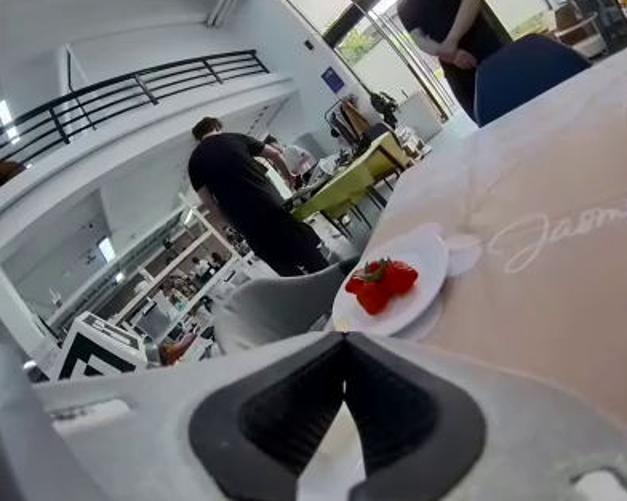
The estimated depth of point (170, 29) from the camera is 2.99m.
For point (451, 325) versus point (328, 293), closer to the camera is point (451, 325).
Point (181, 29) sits 3.13m from the camera.
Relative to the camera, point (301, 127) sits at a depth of 4.51m.
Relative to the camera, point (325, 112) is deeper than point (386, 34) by 1.24m.
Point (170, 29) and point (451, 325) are 5.56m apart.
